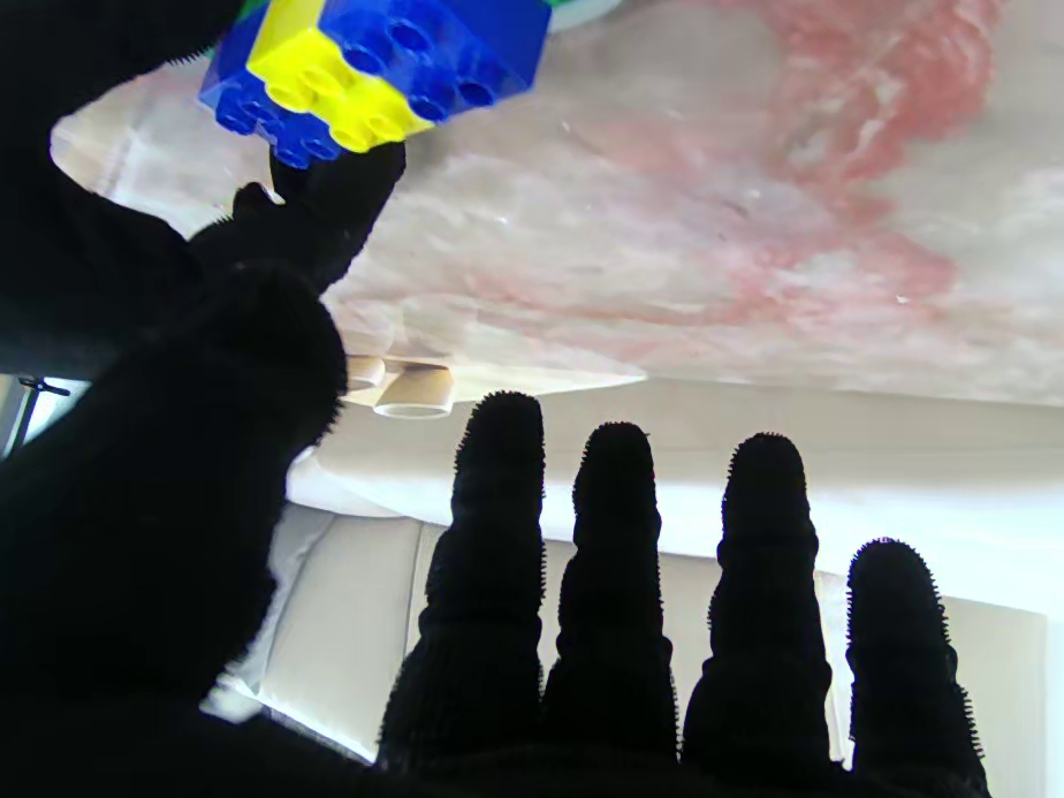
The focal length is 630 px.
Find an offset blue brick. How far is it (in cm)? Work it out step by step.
Position in the image: (451, 50)
Edge pixels: (348, 61), (538, 61)
Size in pixels = 538 − 348 = 190 px
Real size ≈ 3.9 cm
Depth = focal length × real size / size in pixels = 630 × 3.9 / 190 = 12.9 cm
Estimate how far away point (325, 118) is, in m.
0.150
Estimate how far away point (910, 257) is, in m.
0.243
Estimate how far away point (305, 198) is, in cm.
18.3
